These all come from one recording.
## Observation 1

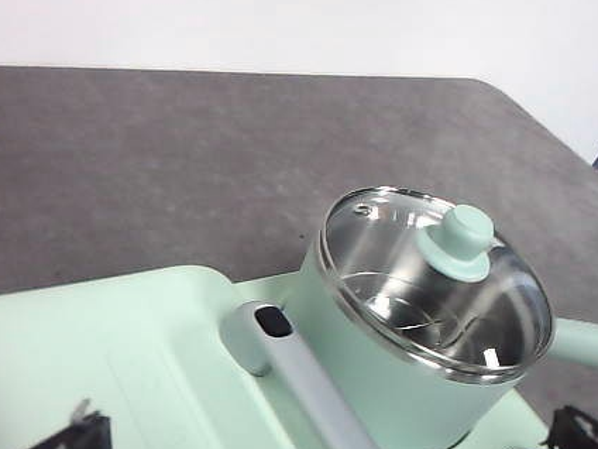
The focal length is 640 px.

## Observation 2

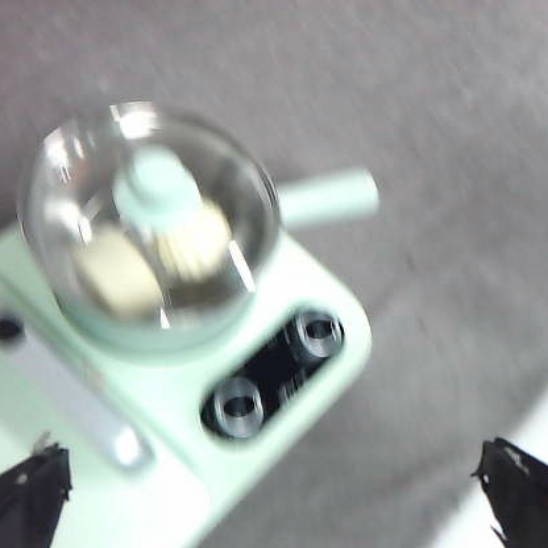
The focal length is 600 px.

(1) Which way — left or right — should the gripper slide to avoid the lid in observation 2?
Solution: right
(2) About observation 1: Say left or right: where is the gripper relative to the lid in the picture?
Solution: left
